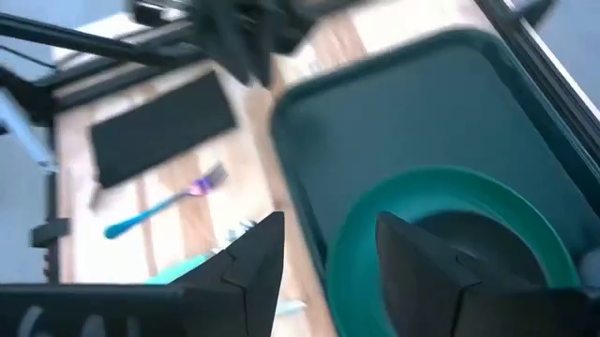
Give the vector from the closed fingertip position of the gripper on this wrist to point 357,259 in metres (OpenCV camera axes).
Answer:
(0.057, 0.089, 0.252)

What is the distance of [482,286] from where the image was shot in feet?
0.187

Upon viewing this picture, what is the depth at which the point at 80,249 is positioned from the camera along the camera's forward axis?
44.0 cm

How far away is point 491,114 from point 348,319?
1.095ft

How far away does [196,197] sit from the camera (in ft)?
1.447

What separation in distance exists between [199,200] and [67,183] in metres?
0.235

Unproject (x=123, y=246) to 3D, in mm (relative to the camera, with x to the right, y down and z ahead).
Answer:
(-255, 111, 432)

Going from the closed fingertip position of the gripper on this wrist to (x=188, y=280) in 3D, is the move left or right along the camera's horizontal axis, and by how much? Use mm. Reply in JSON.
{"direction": "left", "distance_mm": 33}

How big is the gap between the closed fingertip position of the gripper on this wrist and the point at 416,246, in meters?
0.038

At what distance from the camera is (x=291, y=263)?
390 mm

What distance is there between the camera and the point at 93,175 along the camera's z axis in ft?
1.580

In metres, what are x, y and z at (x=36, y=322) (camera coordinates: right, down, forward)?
(-0.031, 0.018, 0.036)

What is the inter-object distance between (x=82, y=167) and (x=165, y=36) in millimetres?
258

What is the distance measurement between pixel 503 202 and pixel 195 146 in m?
0.427

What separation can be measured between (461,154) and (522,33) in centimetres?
20.6

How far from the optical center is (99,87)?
0.525 metres

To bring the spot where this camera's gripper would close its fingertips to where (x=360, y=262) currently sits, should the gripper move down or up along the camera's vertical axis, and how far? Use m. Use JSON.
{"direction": "down", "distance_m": 0.092}

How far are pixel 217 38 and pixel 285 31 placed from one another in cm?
8.7

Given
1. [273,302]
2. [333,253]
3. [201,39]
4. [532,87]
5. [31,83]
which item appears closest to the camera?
[273,302]

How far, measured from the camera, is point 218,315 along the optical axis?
0.148 feet

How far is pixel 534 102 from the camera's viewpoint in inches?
16.09

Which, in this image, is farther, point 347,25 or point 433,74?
point 347,25

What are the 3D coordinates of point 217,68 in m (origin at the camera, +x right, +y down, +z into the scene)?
(-0.144, -0.173, 0.518)

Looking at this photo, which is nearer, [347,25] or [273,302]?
[273,302]

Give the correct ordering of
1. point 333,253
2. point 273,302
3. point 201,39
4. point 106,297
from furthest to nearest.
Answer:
point 333,253
point 201,39
point 273,302
point 106,297

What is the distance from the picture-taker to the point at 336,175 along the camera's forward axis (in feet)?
1.380

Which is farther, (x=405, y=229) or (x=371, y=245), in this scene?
(x=371, y=245)
